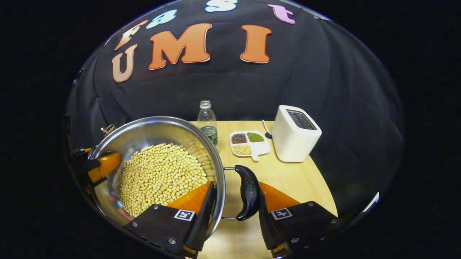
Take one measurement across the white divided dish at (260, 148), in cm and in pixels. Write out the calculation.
True size ≈ 15.5 cm
Edge pixels: (230, 145), (269, 145)
Size in the image = 269 − 230 = 39 px
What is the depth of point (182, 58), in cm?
41.2
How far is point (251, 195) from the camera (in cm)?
10.2
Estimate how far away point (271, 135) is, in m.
0.51
